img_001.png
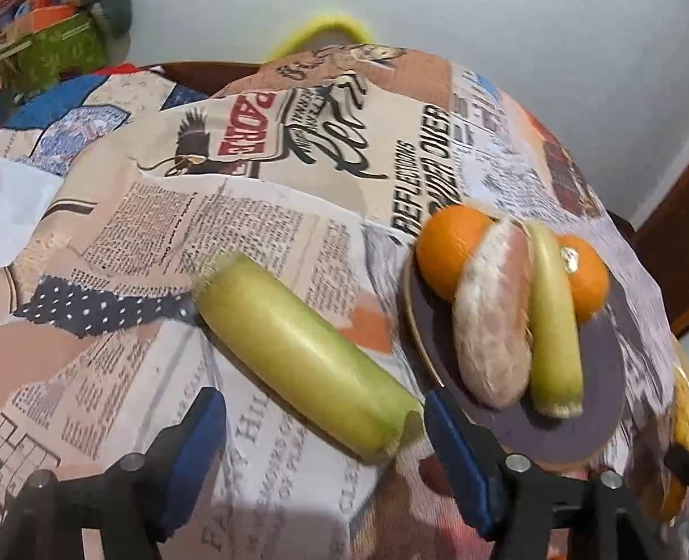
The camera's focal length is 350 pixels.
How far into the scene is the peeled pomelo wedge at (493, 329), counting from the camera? about 6.1 inches
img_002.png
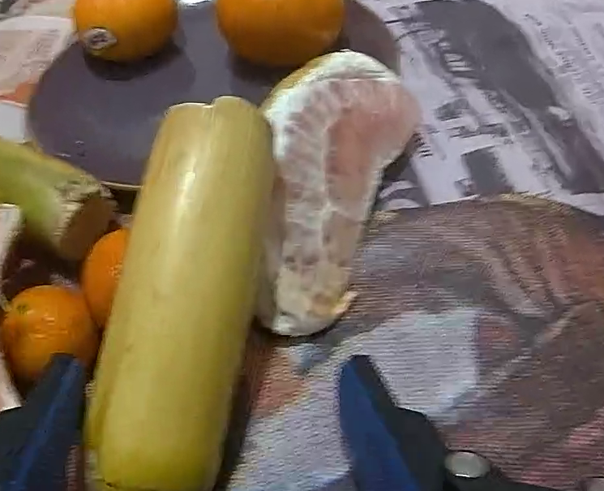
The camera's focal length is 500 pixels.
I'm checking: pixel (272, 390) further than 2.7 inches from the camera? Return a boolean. true
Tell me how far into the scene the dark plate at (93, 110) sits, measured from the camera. about 9.4 inches
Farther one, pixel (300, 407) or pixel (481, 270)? pixel (481, 270)
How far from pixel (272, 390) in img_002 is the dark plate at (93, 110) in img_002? about 7.1 inches
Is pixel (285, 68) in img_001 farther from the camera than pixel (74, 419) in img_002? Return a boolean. true
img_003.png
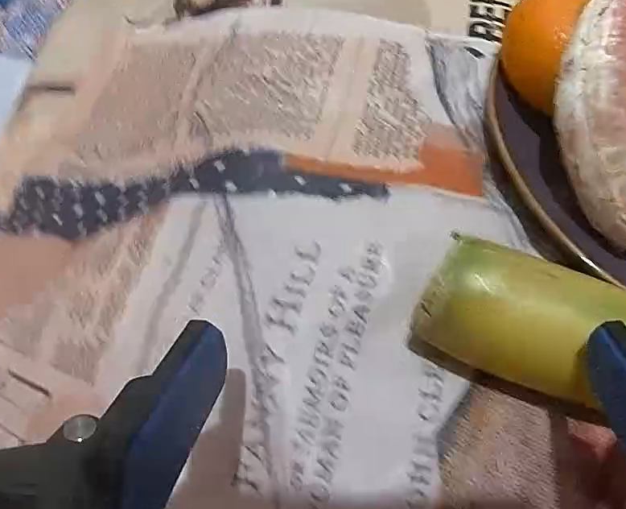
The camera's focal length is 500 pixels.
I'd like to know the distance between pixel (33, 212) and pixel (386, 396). about 7.5 inches
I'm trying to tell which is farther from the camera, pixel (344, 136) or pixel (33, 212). pixel (33, 212)
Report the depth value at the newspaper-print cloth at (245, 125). about 7.8 inches
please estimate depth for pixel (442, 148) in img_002 about 7.9 inches
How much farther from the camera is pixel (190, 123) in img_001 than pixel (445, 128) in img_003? 3.1 inches
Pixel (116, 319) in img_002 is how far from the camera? about 4.2 inches
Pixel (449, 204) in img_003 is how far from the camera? about 6.7 inches
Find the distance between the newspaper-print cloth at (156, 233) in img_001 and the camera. about 8.0 inches
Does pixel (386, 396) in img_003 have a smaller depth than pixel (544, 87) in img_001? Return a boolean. true
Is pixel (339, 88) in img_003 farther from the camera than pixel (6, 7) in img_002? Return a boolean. false
